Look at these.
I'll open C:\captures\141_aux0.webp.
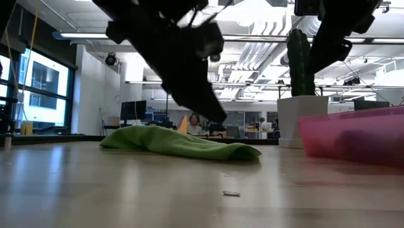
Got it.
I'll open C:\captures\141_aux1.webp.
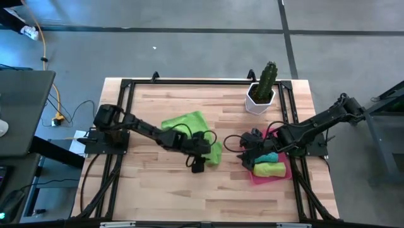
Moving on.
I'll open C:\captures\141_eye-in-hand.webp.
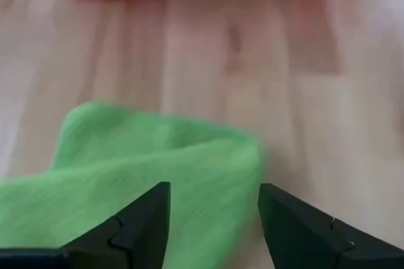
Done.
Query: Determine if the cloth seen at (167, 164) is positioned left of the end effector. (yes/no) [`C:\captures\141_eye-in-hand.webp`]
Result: yes
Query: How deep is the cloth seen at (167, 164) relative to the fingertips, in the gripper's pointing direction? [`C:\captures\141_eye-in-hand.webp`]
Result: 54 mm
